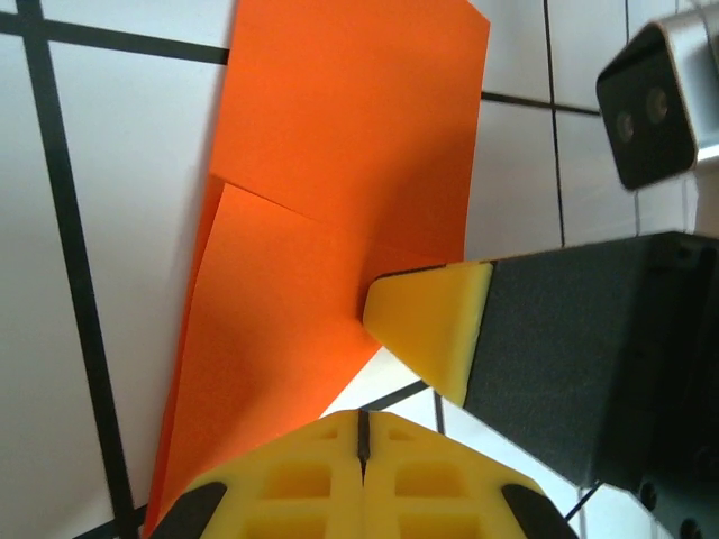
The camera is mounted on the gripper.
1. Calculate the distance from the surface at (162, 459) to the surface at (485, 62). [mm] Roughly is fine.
Around 173 mm, point to point.
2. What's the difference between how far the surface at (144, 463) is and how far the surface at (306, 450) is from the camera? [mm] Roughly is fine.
22 mm behind.
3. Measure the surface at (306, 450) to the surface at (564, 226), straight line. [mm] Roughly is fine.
My estimate is 186 mm.
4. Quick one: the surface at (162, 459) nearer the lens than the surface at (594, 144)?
yes
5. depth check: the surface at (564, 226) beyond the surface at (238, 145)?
yes
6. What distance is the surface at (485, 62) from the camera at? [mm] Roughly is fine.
About 173 mm.
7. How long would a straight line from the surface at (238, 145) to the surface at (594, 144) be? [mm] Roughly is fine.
Roughly 206 mm.
